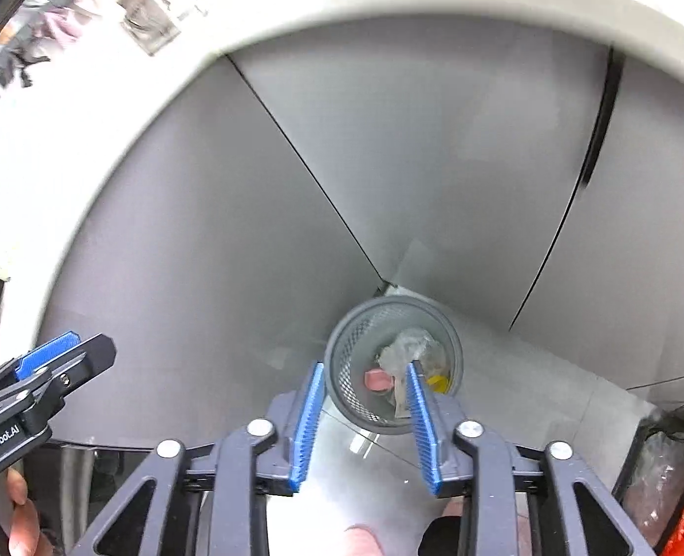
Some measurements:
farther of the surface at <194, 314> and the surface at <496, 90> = surface at <194, 314>
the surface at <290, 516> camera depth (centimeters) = 69.7
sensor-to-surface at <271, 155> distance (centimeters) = 37.1
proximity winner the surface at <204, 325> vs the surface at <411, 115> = surface at <411, 115>
